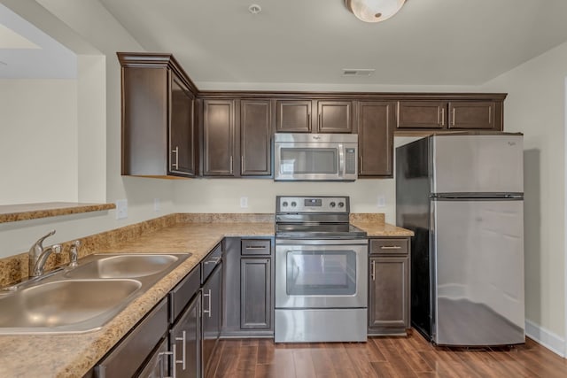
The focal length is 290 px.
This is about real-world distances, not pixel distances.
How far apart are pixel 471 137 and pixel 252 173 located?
1916 millimetres

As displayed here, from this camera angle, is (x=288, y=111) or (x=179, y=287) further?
(x=288, y=111)

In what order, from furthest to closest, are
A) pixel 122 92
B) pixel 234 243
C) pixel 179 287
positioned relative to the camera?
pixel 234 243 > pixel 122 92 > pixel 179 287

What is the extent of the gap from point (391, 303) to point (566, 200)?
159 cm

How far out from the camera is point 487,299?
232 cm

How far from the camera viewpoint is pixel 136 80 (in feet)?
6.59

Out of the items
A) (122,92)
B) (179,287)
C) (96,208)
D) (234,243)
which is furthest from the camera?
(234,243)

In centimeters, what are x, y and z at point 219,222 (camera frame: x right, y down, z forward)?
(-69, 36, 314)

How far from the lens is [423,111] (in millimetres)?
2883

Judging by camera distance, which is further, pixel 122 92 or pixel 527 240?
pixel 527 240

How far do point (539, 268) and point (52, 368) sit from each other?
3.30m

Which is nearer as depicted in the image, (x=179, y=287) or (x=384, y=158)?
(x=179, y=287)

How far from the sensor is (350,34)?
6.97 ft

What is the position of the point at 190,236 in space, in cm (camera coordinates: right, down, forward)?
(-73, 37, 226)

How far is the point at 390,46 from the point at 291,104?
3.28 ft

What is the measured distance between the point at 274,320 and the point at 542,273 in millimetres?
2316

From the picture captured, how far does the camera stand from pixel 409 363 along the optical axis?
7.18 feet

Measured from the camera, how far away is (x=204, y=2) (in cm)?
177

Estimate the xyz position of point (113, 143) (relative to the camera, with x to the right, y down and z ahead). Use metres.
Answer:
(-1.12, -0.30, 1.91)

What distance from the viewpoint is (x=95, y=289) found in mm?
1239

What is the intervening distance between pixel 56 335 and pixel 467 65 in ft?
10.9

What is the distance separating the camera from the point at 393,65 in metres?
2.66

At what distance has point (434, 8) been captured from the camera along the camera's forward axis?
180 cm
